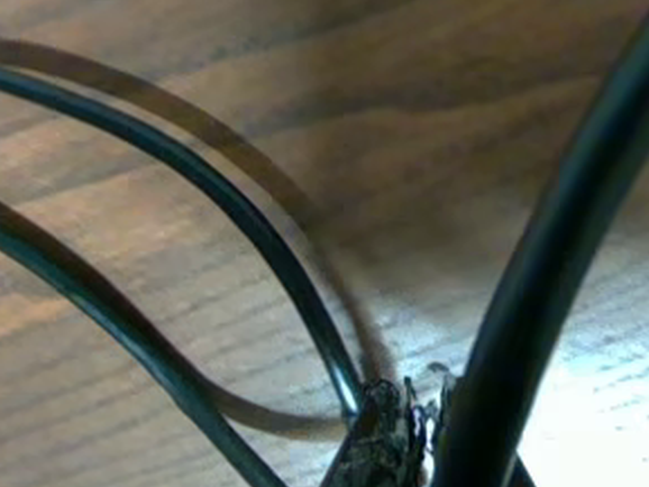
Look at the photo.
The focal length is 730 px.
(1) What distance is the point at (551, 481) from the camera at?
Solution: Estimated at 0.133 m.
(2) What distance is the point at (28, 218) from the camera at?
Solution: Estimated at 0.153 m.
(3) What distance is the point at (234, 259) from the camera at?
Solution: Estimated at 0.142 m.
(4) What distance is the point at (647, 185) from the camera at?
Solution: Estimated at 0.118 m.
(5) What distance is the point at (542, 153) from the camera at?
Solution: Estimated at 0.122 m.
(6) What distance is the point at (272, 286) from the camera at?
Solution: Estimated at 0.141 m.
